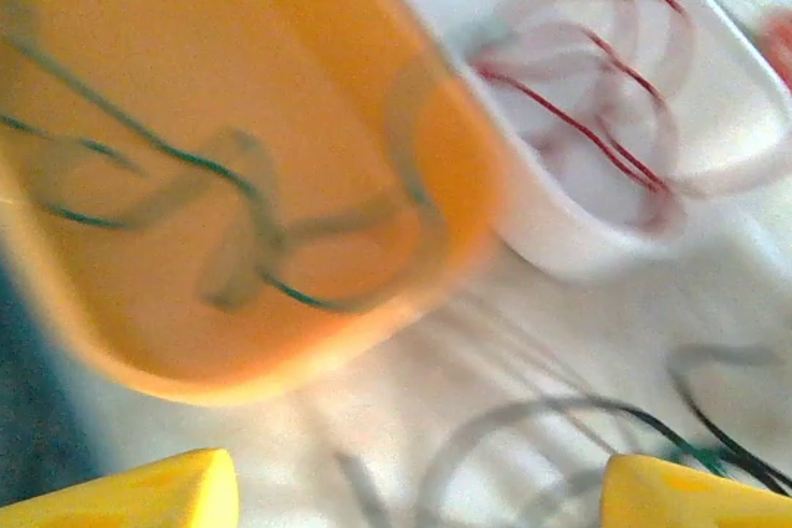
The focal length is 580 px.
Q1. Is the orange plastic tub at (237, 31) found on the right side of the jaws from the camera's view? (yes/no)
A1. no

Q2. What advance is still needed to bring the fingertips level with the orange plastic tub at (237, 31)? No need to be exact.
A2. The orange plastic tub at (237, 31): 24 centimeters.

